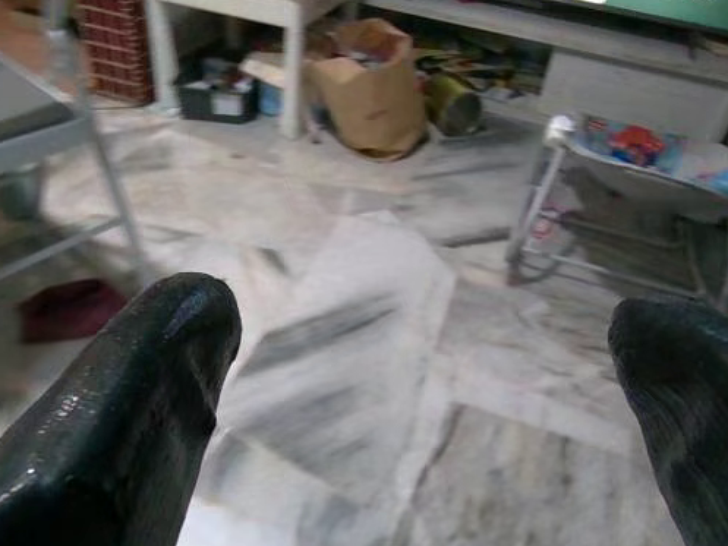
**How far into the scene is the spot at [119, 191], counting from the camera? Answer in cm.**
101.2 centimetres

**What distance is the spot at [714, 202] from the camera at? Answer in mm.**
1001 millimetres

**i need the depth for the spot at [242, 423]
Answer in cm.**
95.3 centimetres

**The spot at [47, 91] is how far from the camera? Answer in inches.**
36.2 inches

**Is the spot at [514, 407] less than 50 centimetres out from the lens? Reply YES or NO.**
NO

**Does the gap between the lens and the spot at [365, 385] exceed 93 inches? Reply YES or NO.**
NO

